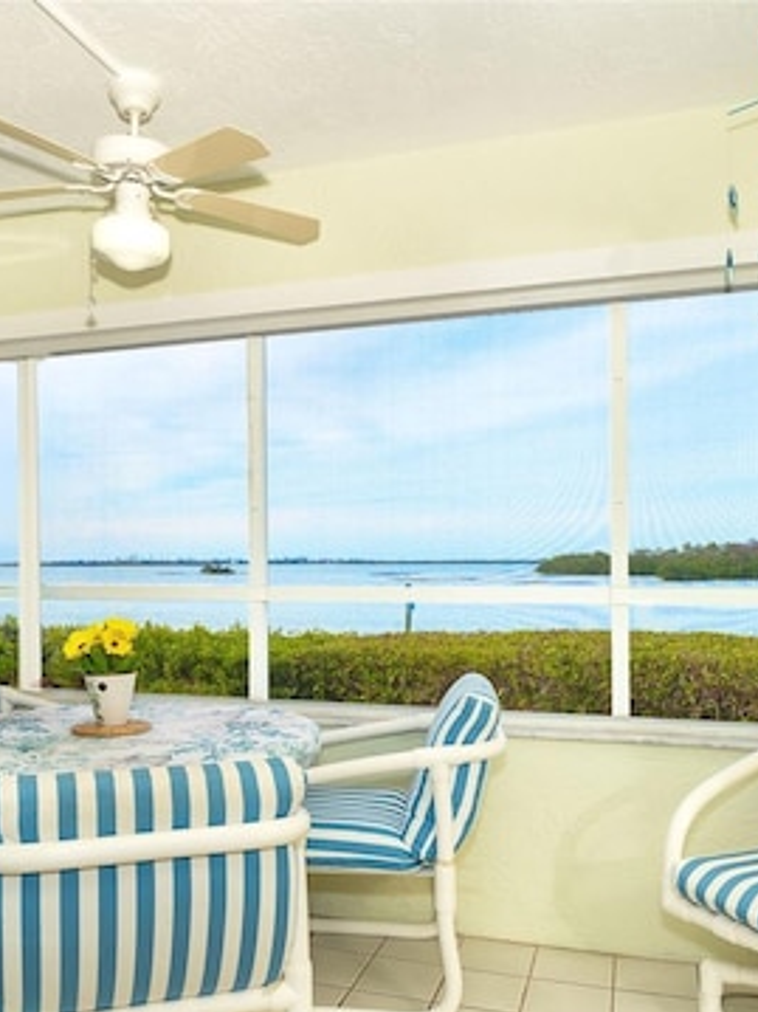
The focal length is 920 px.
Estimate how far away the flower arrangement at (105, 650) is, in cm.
273.6
